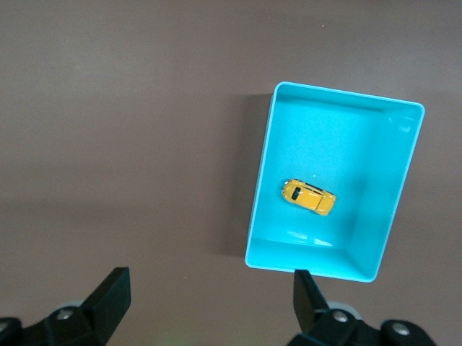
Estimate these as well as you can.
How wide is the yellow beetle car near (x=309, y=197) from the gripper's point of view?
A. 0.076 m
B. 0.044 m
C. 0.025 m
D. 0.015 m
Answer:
B
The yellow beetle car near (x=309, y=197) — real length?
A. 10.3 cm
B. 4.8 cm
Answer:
A
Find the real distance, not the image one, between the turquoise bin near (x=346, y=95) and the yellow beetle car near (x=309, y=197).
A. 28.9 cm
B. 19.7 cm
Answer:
B
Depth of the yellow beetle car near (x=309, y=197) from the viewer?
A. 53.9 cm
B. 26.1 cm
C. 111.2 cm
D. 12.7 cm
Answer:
A
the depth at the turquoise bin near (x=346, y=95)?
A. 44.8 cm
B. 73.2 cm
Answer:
A
